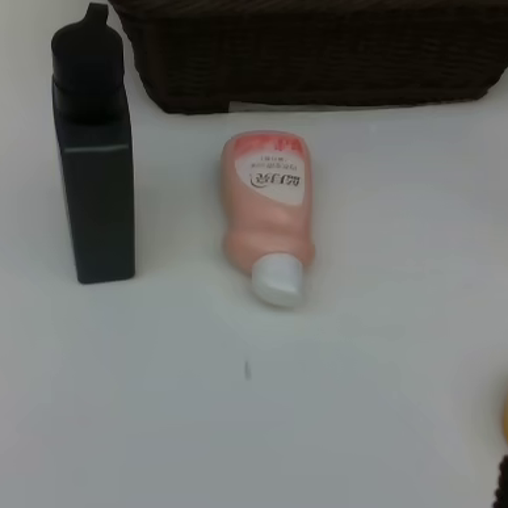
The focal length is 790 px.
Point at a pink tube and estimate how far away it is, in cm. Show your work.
Pixel: (269, 213)
Opposite edges: (227, 220), (311, 217)
Size in pixels = sqrt((311 - 227)**2 + (220 - 217)**2) = 84 px
True size ~ 4.8 cm
Depth = focal length * true size / size in pixels = 790 * 4.8 / 84 = 45.1 cm
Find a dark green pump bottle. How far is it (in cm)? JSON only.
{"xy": [95, 168], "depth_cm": 37.5}
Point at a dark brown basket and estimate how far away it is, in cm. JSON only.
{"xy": [341, 50], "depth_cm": 49.3}
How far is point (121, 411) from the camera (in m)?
0.40
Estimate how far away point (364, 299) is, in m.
0.45
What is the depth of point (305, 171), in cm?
47.0
